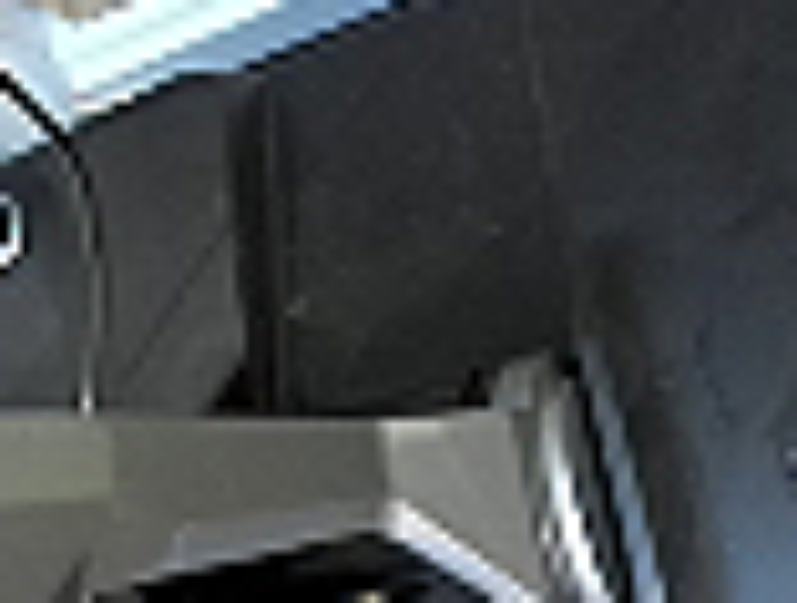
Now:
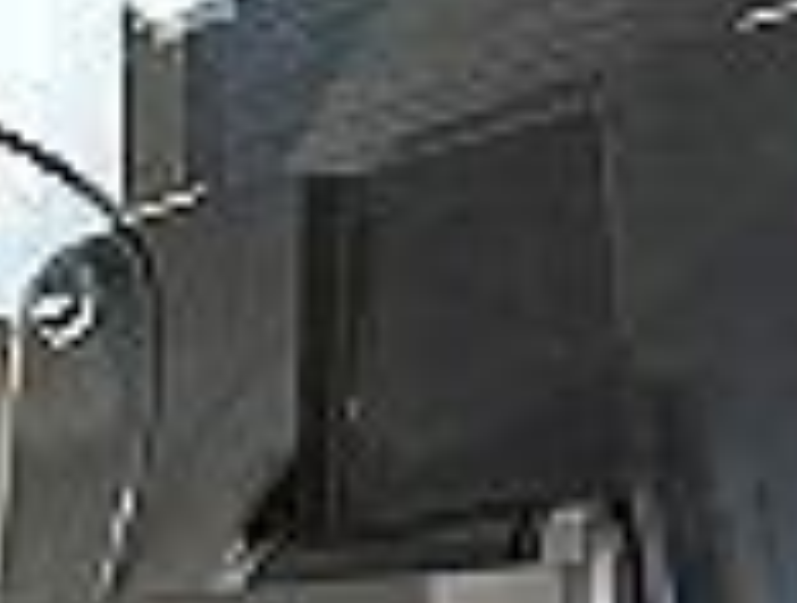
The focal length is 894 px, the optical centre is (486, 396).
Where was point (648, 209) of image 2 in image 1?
[570, 67]
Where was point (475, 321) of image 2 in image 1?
[409, 204]
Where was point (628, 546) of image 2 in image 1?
[578, 400]
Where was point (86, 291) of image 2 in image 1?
[12, 217]
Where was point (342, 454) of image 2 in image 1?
[290, 356]
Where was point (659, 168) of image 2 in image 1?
[576, 24]
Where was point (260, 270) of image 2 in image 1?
[186, 176]
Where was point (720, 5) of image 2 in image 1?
out of view
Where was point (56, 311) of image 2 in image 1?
out of view
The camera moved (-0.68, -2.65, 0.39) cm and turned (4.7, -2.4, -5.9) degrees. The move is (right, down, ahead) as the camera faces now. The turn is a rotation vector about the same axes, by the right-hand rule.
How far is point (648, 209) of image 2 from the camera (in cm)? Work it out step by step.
In image 1: (570, 67)
Lens distortion: small
Without the rotation = (570, 67) rotated by (-4.7, 2.4, 5.9) degrees = (634, 158)
Shift in y = 158 - 209 = -51 px
Pixels from centre = 158 - 396 = -238 px
Depth = (focal length * move down - pixels from centre * move ahead) / shift = (894 * (-2.65) - (-238) * 0.39) / (-51) = (-2369.1 - (-92.82)) / (-51) = -2276.28 / (-51) = 44.6 cm
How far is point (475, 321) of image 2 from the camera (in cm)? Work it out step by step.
In image 1: (409, 204)
Lens distortion: small
Without the rotation = (409, 204) rotated by (-4.7, 2.4, 5.9) degrees = (463, 275)
Shift in y = 275 - 321 = -46 px
Pixels from centre = 275 - 396 = -121 px
Depth = (focal length * move down - pixels from centre * move ahead) / shift = (894 * (-2.65) - (-121) * 0.39) / (-46) = (-2369.1 - (-47.19)) / (-46) = -2321.91 / (-46) = 50.5 cm
